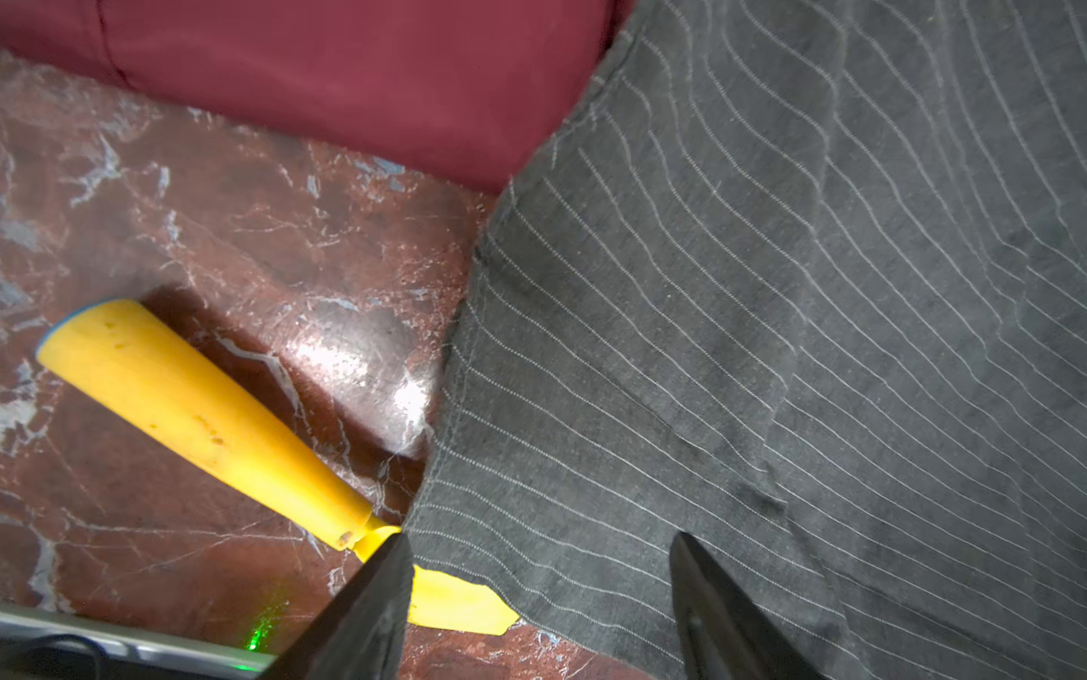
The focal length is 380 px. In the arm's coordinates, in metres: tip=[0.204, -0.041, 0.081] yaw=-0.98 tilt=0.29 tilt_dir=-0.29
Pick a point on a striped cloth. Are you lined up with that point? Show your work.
Striped cloth: pixel (767, 348)
Spot straight below the gripper: (510, 457)
Offset right in the image ≈ 0.106 m
Offset up in the image ≈ 0.029 m
Image right, in the arm's axes = (cos(yaw), sin(yaw)) = (cos(-0.98), sin(-0.98)) = (0.557, -0.830)
Image up, in the arm's axes = (-sin(yaw), cos(yaw)) = (0.830, 0.557)
Move = offset right × image right + offset up × image up = 0.106 × (0.557, -0.830) + 0.029 × (0.830, 0.557) = (0.083, -0.072) m
New position = tip + move = (0.204, -0.041) + (0.083, -0.072) = (0.287, -0.113) m
Distance to move = √(0.083² + (-0.072)²) = 0.110 m
Lined up (within 0.02 m)? 0.110 ≥ 0.02, so no
